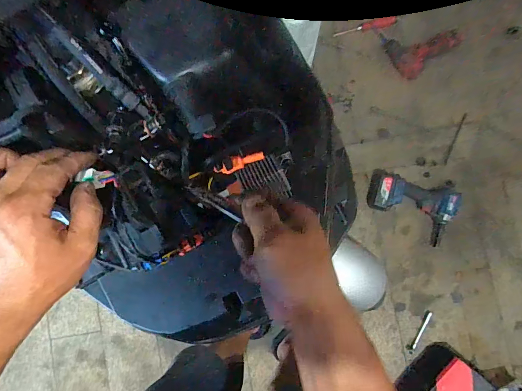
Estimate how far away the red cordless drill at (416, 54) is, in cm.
110.2
